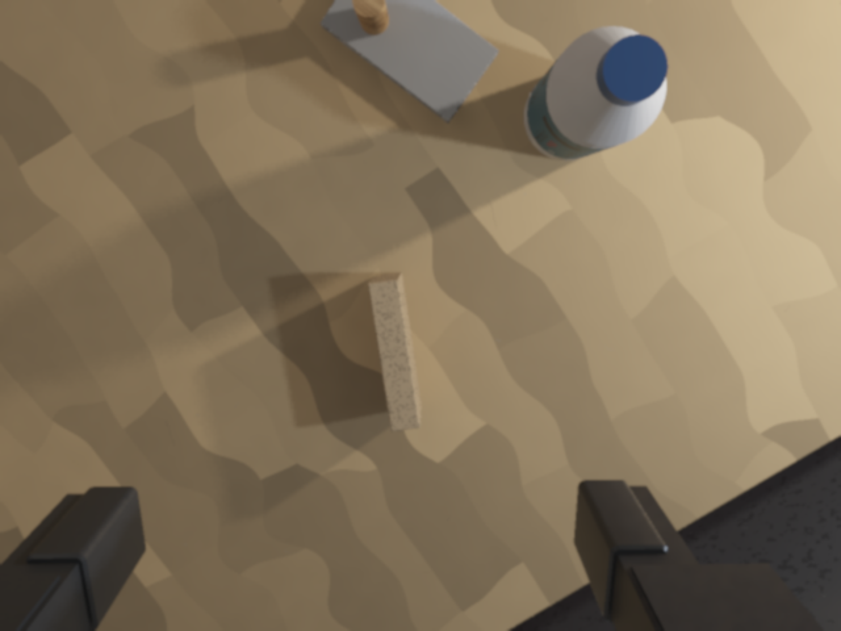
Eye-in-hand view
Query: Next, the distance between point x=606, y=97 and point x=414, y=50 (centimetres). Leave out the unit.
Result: 16.6
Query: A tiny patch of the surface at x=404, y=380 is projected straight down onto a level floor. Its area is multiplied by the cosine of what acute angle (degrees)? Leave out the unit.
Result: 1
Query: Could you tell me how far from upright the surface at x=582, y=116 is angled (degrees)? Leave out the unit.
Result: 31
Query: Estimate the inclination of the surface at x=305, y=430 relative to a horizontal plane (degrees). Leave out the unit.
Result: 0
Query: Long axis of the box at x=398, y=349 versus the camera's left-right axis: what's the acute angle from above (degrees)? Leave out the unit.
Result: 82
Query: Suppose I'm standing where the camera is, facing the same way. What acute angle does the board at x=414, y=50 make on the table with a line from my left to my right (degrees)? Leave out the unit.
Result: 36
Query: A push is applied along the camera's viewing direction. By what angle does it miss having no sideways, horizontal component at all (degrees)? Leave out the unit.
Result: 10
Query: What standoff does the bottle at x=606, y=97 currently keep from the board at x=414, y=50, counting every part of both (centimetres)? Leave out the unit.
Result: 3.4
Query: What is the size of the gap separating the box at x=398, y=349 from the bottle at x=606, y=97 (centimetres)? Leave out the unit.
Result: 13.0
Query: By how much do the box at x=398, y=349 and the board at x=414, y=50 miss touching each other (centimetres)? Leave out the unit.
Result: 11.0
